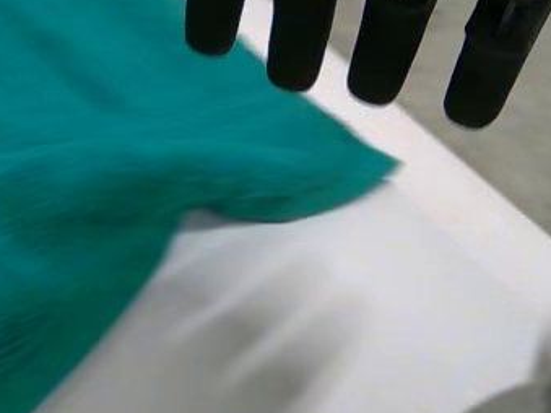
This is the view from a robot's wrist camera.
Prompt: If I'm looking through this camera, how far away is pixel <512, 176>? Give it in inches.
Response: About 23 in.

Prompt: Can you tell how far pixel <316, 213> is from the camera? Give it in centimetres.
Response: About 34 cm.

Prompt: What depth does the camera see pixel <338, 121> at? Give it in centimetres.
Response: Around 45 cm.

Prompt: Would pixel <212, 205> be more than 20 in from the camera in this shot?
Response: no

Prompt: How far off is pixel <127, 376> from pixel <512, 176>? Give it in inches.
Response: Around 18 in.

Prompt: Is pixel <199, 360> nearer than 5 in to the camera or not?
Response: no

